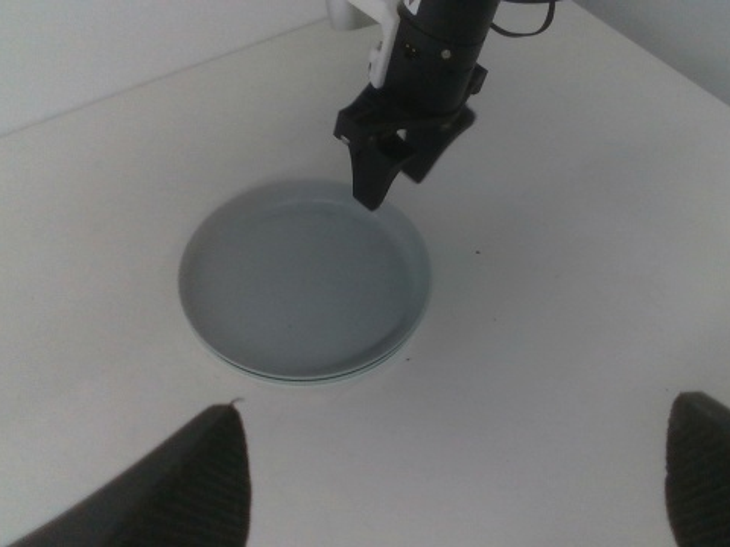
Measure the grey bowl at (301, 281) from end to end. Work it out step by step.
Actual size: about 18.9 cm
Opposite edges: (178, 281), (431, 281)
Apparent size = 431 - 178 = 253 px
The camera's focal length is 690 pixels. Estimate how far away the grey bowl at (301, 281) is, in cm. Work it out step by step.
Depth = focal length * actual size / apparent size = 690 * 18.9 / 253 = 51.5 cm
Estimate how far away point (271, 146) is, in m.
0.64
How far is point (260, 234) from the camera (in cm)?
56.4
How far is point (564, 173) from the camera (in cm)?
64.7
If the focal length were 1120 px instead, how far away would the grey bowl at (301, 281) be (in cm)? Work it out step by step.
Depth = focal length * actual size / apparent size = 1120 * 18.9 / 253 = 83.7 cm
